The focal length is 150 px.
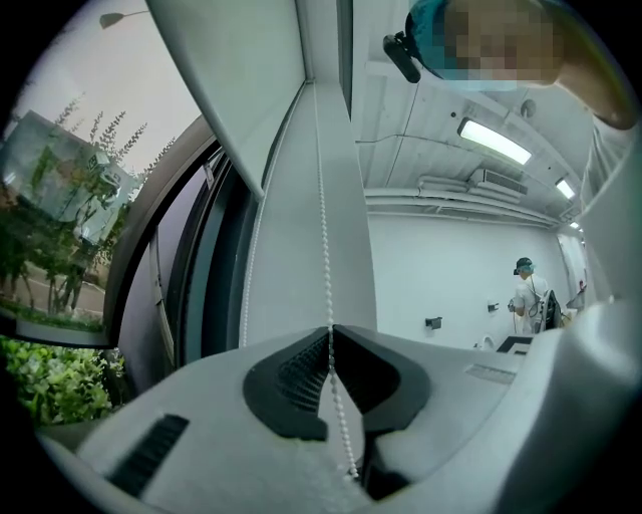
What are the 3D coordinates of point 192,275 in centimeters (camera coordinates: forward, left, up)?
(18.0, 19.4, -2.9)

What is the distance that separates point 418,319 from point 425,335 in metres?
0.210

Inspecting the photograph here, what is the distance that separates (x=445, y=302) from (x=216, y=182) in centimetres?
225.8

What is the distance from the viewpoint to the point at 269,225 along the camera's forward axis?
11.51 inches

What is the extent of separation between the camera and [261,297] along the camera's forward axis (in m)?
0.247

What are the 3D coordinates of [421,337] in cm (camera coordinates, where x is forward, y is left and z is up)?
(143.0, -111.1, -93.5)

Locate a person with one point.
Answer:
(528, 297)

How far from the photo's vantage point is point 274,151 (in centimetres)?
37.1

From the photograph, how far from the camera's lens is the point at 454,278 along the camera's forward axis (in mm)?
1615

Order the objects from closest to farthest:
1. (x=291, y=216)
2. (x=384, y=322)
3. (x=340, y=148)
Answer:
(x=291, y=216) < (x=340, y=148) < (x=384, y=322)

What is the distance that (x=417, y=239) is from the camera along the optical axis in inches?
72.75

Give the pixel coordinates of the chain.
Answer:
(323, 221)

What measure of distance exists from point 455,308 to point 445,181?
1661 mm

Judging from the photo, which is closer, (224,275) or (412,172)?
(224,275)

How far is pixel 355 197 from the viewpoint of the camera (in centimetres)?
29.6

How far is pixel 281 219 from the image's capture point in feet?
0.968

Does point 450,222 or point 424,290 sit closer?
point 424,290

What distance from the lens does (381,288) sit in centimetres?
168.0

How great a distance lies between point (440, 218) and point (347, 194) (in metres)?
2.401
